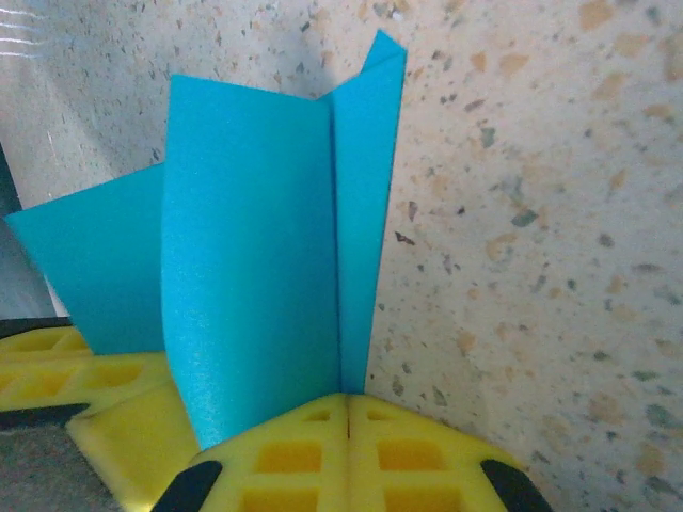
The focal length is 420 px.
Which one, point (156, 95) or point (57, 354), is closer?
point (57, 354)

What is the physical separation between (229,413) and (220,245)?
0.031 meters

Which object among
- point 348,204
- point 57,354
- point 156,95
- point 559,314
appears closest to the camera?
point 559,314

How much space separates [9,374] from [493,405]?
3.83 inches

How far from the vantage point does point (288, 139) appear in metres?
0.069

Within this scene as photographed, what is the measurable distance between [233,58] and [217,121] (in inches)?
1.49

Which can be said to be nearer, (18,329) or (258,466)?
(258,466)

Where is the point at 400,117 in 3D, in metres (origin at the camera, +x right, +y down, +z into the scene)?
(0.009, -0.022, 0.064)

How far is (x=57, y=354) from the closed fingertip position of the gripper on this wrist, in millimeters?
71

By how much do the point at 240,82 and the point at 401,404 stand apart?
7.8cm

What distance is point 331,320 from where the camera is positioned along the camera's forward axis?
8.2cm

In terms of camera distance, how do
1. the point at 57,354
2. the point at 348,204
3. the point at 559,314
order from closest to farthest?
the point at 559,314 < the point at 348,204 < the point at 57,354

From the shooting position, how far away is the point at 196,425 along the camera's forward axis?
7.7 cm

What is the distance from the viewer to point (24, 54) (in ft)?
0.885

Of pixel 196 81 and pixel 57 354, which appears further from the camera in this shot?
pixel 57 354

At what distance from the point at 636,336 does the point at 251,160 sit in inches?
2.28

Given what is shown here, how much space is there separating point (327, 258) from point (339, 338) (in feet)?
0.058

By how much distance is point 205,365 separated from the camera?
0.073 meters

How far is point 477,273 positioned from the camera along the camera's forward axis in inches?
2.42

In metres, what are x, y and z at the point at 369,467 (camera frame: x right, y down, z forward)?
(0.004, 0.031, 0.062)

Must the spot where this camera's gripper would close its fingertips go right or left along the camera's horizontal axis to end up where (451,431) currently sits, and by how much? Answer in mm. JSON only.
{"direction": "right", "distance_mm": 17}

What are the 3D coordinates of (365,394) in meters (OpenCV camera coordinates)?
(0.005, 0.029, 0.089)

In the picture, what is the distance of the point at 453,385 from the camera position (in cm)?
7.1

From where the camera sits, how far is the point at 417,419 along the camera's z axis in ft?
0.252

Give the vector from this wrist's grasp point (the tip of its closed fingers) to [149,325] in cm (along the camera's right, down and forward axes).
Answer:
(-4.6, -2.0, 0.2)

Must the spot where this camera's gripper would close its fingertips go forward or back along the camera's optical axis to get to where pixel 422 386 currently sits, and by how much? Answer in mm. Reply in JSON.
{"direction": "back", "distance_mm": 17}

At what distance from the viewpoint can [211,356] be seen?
0.238 feet
